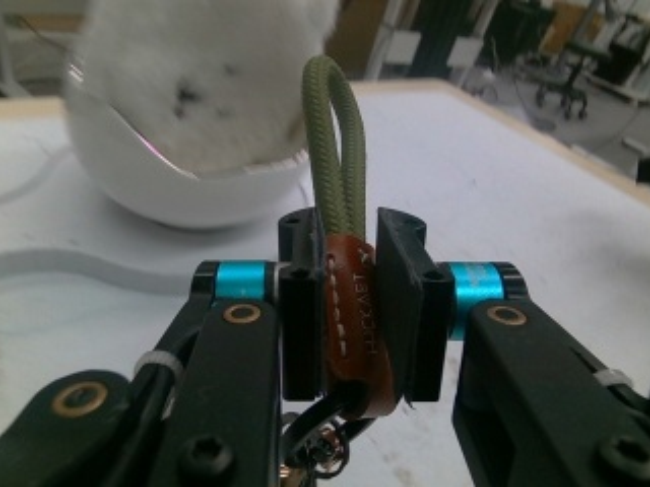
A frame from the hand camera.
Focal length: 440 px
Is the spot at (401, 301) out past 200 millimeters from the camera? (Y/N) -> N.
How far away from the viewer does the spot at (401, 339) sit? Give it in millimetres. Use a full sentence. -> The spot at (401, 339) lies at roughly 84 millimeters from the camera.
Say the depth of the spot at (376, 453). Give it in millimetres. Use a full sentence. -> The depth at the spot at (376, 453) is 194 millimeters.
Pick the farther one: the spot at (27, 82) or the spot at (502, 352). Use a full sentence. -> From the camera's viewpoint, the farther of the spot at (27, 82) and the spot at (502, 352) is the spot at (27, 82).
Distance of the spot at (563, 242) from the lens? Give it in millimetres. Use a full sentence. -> The spot at (563, 242) appears at a camera distance of 387 millimeters.
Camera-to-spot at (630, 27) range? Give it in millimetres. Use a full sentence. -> The range from the camera to the spot at (630, 27) is 3570 millimeters.
